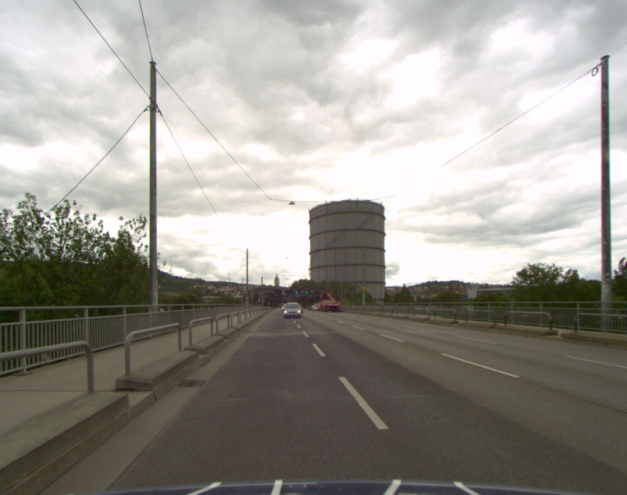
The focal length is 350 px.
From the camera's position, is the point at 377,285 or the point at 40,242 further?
the point at 377,285

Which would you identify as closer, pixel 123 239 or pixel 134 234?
pixel 123 239

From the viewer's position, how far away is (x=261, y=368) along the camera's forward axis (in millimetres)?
8472

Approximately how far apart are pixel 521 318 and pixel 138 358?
20.5 metres

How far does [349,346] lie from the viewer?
11.7 metres

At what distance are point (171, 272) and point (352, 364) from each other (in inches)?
497

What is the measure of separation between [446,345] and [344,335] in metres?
4.58

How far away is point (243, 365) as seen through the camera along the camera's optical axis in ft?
29.0

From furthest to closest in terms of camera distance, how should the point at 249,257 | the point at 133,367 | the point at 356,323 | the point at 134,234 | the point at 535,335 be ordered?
the point at 249,257 → the point at 356,323 → the point at 134,234 → the point at 535,335 → the point at 133,367

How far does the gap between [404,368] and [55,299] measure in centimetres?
1174

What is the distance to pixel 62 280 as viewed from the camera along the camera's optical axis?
1187 centimetres

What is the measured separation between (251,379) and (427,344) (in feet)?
24.0

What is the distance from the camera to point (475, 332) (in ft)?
59.0

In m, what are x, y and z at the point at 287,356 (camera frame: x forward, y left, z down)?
(10.38, 0.81, 3.34)

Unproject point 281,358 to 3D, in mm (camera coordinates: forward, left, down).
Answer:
(9577, 936, 3150)

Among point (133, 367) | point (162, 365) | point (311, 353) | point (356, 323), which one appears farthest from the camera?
point (356, 323)

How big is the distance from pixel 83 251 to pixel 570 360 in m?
16.4

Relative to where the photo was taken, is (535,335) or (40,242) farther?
(535,335)

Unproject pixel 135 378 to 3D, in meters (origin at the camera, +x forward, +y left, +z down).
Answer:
(5.60, 3.14, 2.28)

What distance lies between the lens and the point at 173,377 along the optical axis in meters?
6.12

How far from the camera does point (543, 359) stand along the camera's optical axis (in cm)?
960

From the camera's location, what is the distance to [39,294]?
12.4 m

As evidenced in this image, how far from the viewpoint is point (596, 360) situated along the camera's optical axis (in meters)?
9.63
